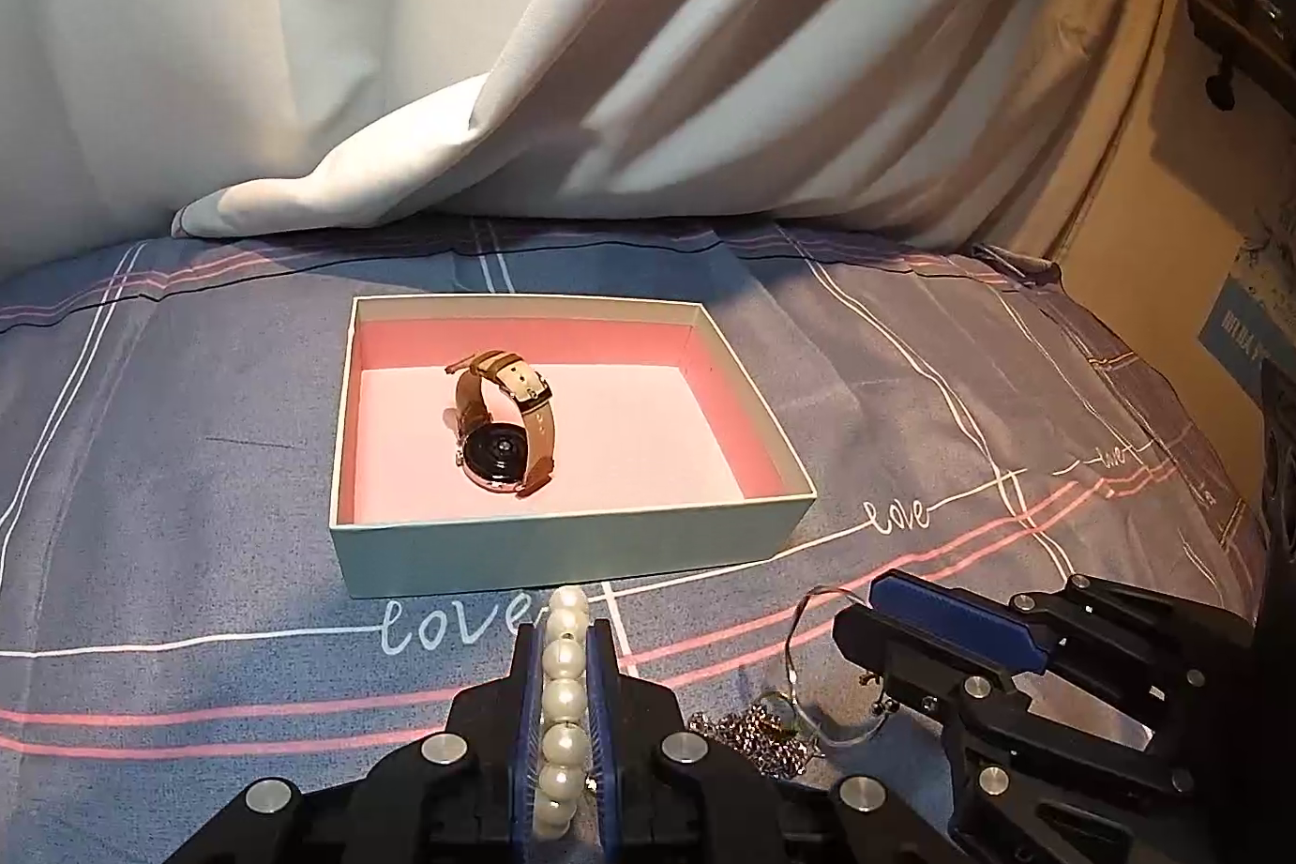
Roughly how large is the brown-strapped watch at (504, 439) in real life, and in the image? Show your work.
Physical size ≈ 6.5 cm
Edges: (494, 350), (511, 493)
Size in the image = sqrt((511 - 494)^2 + (493 - 350)^2) = 144 px
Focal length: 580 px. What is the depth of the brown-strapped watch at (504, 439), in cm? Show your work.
Distance from the camera = focal length * physical size / size in the image = 580 * 6.5 / 144 = 26.2 cm
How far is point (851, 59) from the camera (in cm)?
29.2
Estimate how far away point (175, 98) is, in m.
0.261
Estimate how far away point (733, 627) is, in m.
0.238
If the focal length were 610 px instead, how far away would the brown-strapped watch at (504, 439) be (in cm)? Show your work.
Distance from the camera = focal length * physical size / size in the image = 610 * 6.5 / 144 = 27.5 cm
